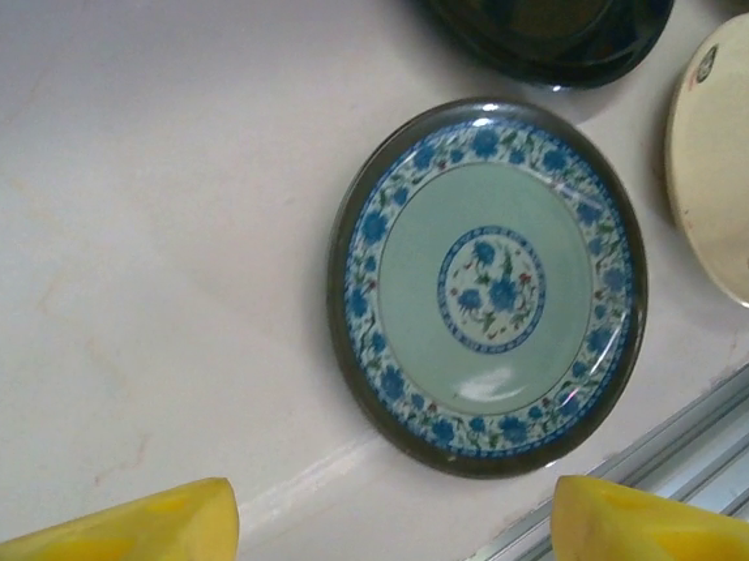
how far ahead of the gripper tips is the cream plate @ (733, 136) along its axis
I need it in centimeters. ~21.7cm
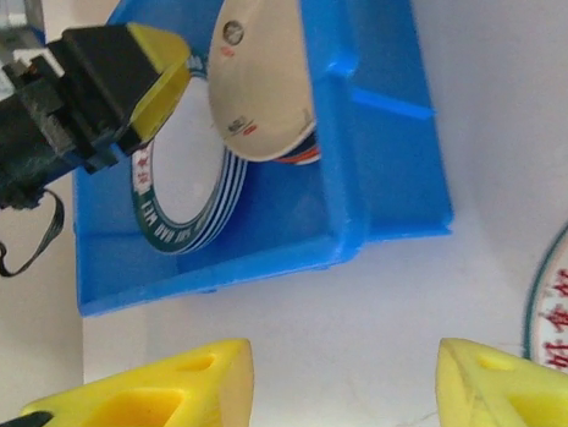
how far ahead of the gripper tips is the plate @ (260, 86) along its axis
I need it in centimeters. ~27.1cm
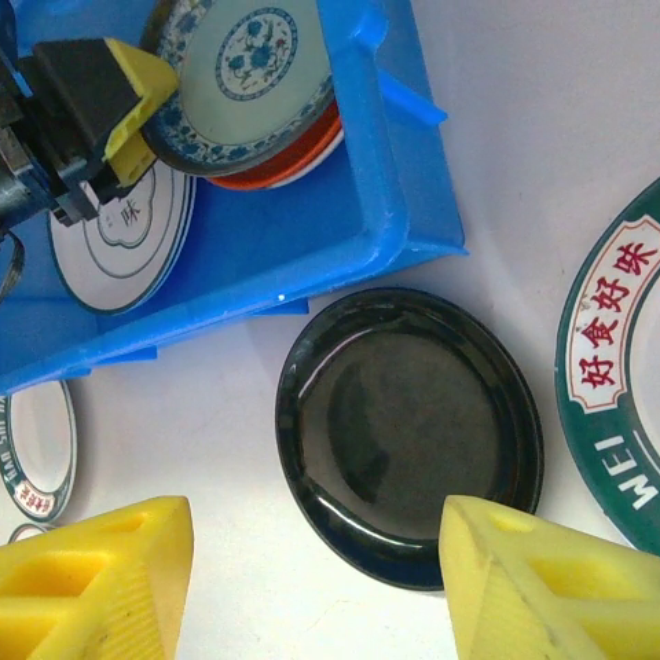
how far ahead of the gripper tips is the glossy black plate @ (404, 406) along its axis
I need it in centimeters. ~16.2cm
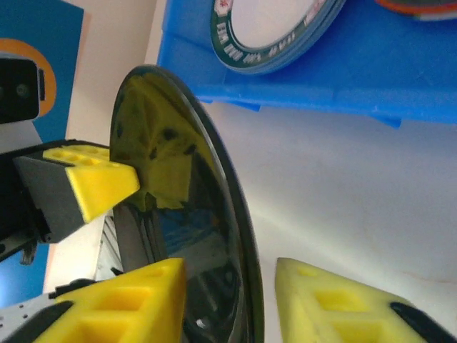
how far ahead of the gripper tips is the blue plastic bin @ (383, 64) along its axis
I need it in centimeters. ~16.4cm
